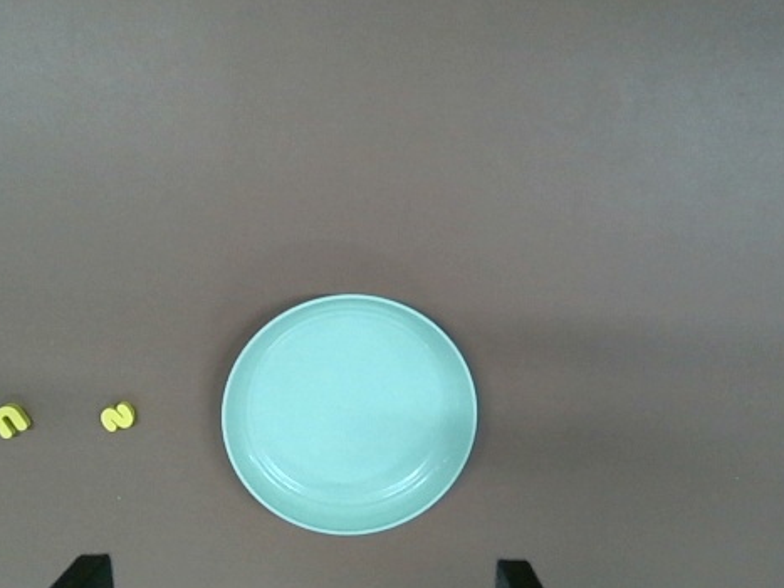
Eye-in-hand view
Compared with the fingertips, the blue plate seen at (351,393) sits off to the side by 1.3cm to the right.
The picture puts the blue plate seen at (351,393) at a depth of 52.3cm.
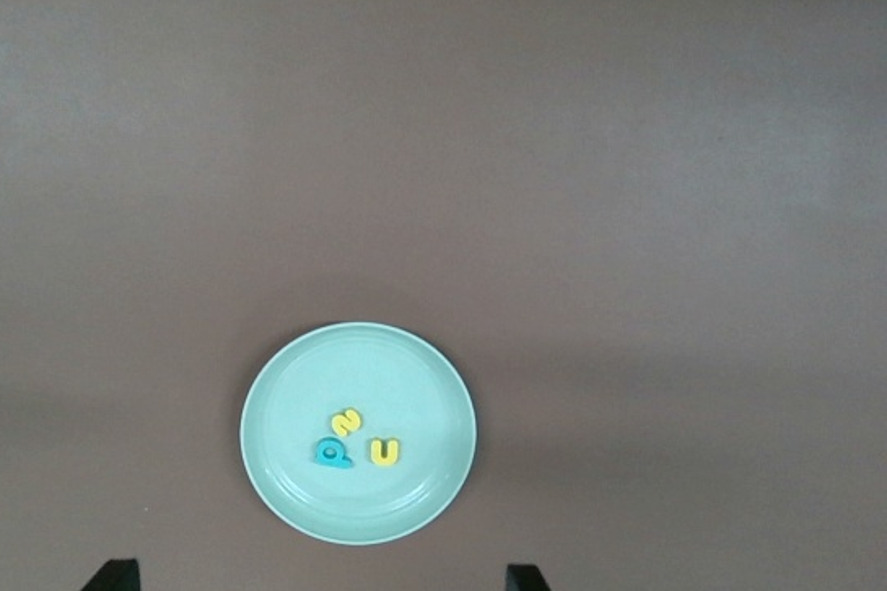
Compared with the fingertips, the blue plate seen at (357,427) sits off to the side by 0.3cm to the right.
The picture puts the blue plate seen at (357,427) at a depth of 54.7cm.
